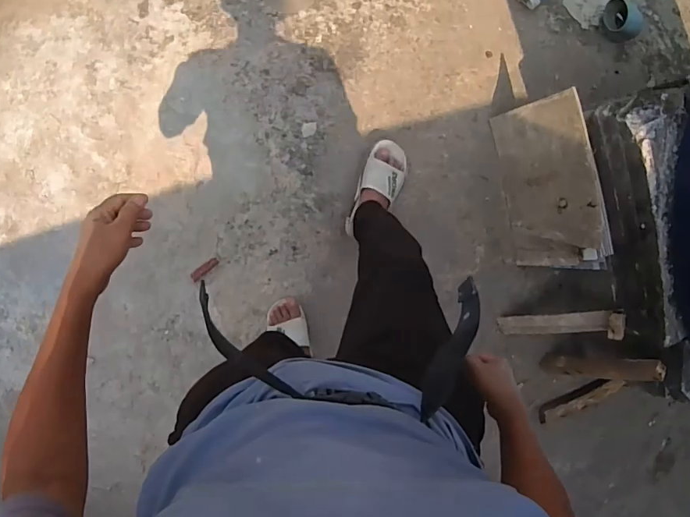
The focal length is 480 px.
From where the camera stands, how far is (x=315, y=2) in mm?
1248

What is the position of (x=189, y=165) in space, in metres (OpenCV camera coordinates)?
(-0.423, -0.253, 1.249)

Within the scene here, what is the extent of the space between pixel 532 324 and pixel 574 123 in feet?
1.809

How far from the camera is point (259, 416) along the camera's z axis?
0.398 m

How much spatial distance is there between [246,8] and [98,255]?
1.036 metres

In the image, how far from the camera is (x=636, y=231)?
977 millimetres

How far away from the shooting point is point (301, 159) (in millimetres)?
1300

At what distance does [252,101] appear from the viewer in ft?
4.113

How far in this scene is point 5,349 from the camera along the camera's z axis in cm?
123.5

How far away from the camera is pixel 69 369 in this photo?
41.1 cm

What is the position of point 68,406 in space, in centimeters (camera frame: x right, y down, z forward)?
(-26.4, 15.0, 39.5)

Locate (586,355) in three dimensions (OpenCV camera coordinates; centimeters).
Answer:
(72.6, 29.5, 128.9)

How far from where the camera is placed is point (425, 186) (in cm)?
132.3

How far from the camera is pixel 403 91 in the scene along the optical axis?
1297mm

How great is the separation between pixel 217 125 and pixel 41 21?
734mm

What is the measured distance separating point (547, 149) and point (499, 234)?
309 millimetres
